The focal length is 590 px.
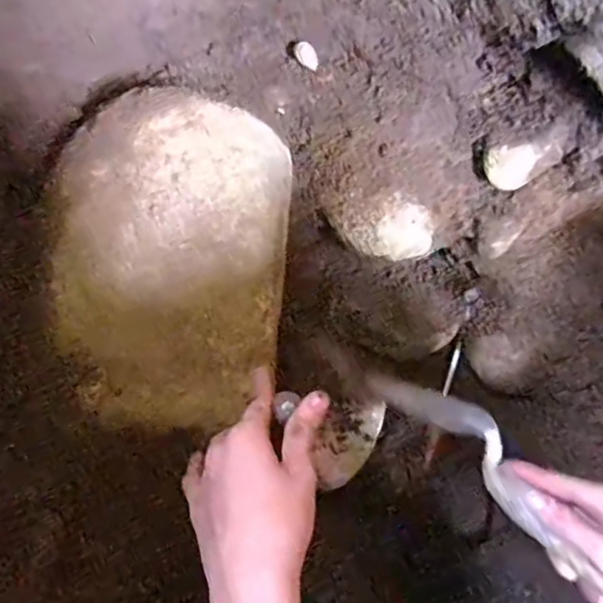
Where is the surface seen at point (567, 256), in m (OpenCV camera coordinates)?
(0.299, -0.050, 0.664)

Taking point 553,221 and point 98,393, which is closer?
point 98,393

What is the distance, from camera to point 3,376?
48.1 cm

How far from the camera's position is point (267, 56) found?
24.61 inches

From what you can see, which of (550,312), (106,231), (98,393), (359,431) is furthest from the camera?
(550,312)

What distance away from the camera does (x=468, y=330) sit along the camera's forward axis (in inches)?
26.96

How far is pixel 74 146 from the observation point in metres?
0.492

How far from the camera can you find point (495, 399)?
26.86 inches

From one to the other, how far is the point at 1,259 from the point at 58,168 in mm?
86

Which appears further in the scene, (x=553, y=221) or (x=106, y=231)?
(x=553, y=221)

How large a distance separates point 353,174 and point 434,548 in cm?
41.0

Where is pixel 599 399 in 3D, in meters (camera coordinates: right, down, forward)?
(0.330, 0.109, 0.654)

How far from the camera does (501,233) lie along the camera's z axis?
0.620m

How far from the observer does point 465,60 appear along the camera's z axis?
1.905 ft

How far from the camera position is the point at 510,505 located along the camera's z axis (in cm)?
48.3

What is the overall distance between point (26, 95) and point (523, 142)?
18.06 inches

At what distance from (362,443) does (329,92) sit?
1.188 ft

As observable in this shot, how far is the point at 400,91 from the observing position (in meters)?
0.606

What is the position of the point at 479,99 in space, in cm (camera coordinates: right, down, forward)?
(18.3, -20.8, 60.7)

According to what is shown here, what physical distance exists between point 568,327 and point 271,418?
421 mm

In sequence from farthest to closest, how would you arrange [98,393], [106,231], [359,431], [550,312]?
[550,312] → [359,431] → [98,393] → [106,231]

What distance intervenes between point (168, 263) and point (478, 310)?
0.377 meters
